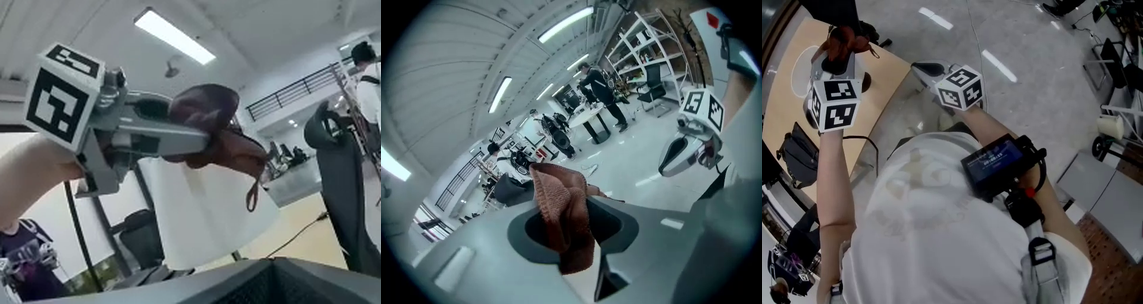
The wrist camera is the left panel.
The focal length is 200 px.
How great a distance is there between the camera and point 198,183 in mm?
289

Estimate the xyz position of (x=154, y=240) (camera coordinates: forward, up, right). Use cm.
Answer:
(215.1, -91.5, -41.3)

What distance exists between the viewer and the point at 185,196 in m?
0.293

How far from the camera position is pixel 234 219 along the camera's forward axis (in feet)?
0.878

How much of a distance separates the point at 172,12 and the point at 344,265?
2.579 m

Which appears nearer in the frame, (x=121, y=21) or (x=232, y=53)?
(x=121, y=21)

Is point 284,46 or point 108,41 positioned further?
point 284,46

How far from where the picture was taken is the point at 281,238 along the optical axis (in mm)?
664

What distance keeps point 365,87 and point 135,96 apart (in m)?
1.685

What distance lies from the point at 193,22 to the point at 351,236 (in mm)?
2678

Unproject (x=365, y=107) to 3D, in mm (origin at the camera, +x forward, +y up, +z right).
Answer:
(1193, 388, 1345)

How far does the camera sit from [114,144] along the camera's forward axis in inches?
8.97

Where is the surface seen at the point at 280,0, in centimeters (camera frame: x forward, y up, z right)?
(216.4, 203.1, 99.7)

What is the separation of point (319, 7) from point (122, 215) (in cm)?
432.1

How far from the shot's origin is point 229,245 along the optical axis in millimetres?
255

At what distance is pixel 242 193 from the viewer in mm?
281

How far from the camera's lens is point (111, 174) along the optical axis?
25.0cm

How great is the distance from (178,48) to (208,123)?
7.317 feet

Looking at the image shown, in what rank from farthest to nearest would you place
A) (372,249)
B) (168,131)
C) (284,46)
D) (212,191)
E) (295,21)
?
1. (284,46)
2. (295,21)
3. (372,249)
4. (212,191)
5. (168,131)

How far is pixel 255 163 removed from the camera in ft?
0.782

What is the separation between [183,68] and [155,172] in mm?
3237

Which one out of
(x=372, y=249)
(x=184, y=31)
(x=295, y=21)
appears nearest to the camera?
(x=372, y=249)
